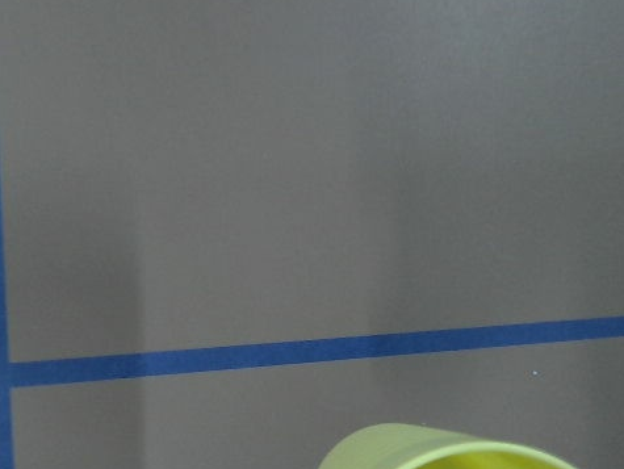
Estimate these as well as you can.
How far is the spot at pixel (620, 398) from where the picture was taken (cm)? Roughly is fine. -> 31
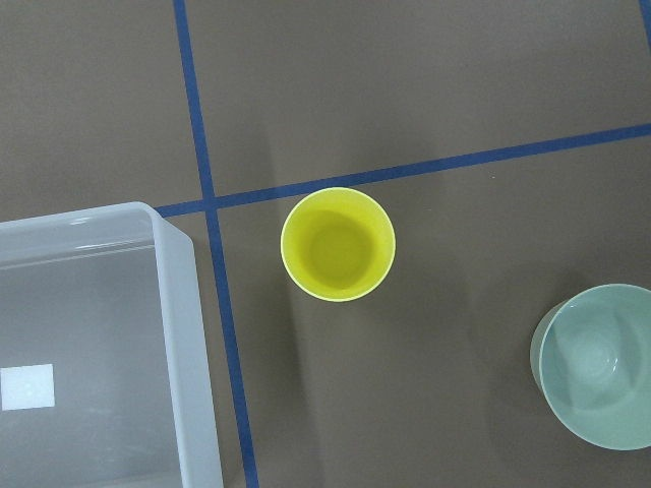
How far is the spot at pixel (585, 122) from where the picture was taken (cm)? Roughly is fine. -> 40
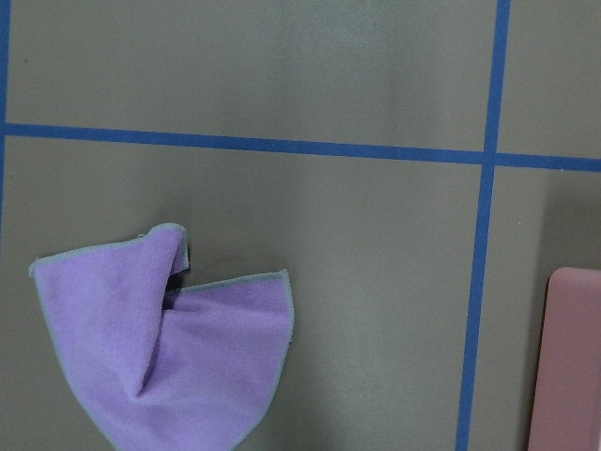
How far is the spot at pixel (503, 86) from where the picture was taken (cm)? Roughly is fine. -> 33
